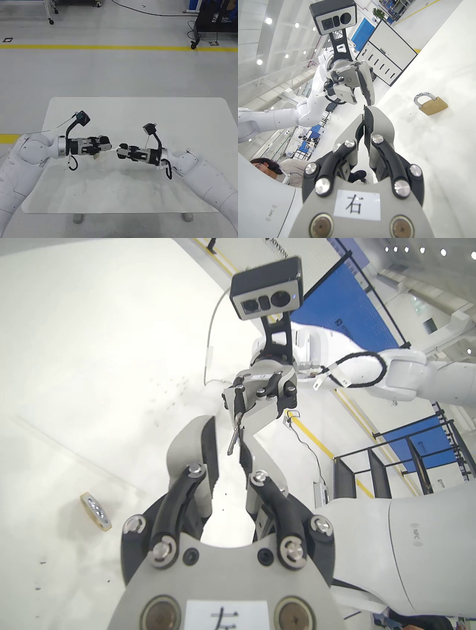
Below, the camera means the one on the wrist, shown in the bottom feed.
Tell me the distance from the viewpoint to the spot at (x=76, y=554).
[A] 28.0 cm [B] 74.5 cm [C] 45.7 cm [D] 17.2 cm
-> D
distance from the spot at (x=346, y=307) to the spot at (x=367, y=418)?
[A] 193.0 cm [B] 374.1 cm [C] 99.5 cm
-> A
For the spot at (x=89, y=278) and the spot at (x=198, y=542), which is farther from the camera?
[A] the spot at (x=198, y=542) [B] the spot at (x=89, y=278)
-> B
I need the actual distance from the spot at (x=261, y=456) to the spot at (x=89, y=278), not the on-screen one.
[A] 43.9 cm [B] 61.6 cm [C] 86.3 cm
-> A
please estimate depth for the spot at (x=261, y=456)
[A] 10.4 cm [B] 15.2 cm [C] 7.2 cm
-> A
